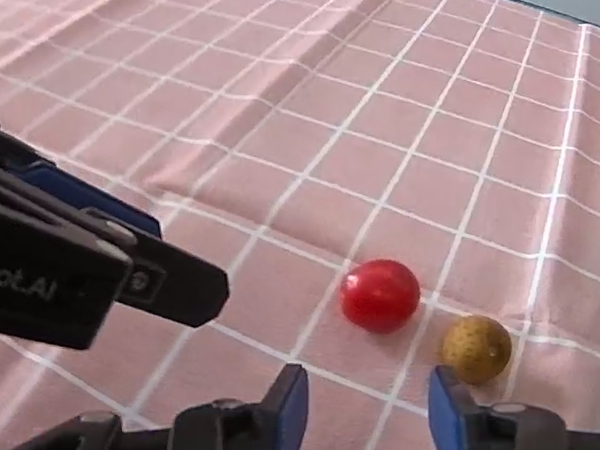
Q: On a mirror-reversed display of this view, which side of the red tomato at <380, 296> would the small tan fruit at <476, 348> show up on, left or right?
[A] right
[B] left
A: [B]
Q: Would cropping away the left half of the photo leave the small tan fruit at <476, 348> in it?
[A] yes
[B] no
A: [A]
